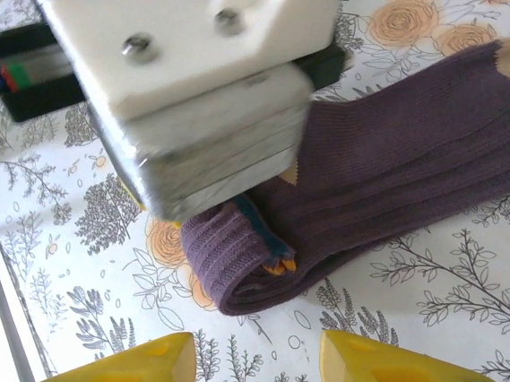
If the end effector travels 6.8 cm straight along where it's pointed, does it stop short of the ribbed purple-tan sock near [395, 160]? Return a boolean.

true

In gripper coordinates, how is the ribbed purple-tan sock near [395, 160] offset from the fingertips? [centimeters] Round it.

7 cm to the right, then 2 cm up, then 10 cm forward

